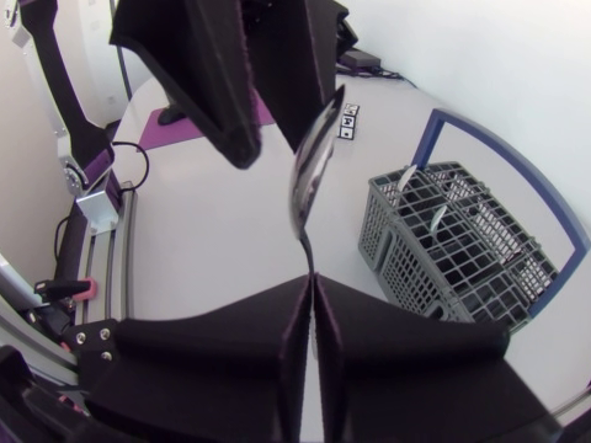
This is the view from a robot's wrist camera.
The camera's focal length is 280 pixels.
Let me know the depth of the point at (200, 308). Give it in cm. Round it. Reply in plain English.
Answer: 33cm or so.
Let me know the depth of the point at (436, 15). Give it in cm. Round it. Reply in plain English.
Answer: 63cm or so.
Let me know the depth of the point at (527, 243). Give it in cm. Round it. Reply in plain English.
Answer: 23cm or so.
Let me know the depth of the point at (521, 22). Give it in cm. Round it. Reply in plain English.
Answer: 38cm or so.
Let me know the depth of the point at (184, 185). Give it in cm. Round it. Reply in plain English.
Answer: 49cm or so.
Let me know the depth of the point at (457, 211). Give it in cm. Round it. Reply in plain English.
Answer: 27cm or so.
